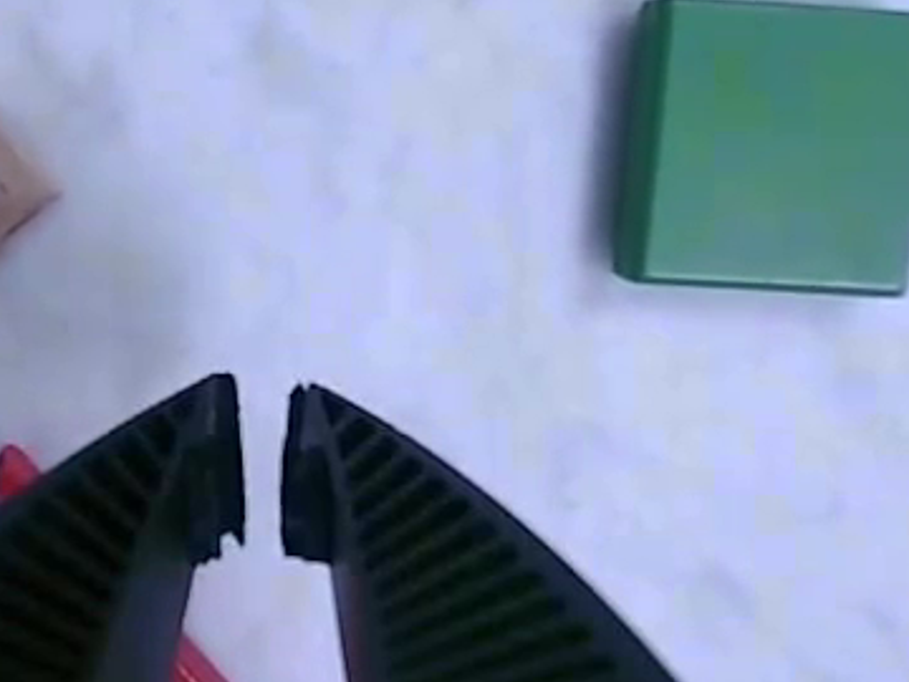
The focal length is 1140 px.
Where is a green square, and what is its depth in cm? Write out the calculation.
Pixel: (781, 142)
Edges: (764, 288), (787, 3)
Size in the image = sqrt((787 - 764)^2 + (288 - 3)^2) = 286 px
Physical size ≈ 3.4 cm
Distance from the camera = focal length * physical size / size in the image = 1140 * 3.4 / 286 = 13.6 cm
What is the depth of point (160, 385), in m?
0.150
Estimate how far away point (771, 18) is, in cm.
13.6
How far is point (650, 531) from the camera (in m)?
0.155
